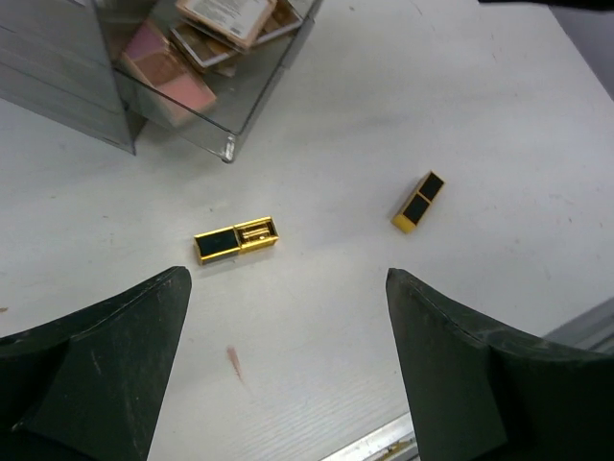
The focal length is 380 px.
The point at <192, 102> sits 321 mm from the camera.
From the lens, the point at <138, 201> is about 353 mm away.
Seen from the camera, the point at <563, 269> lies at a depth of 458 mm.
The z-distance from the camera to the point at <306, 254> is 378 mm.
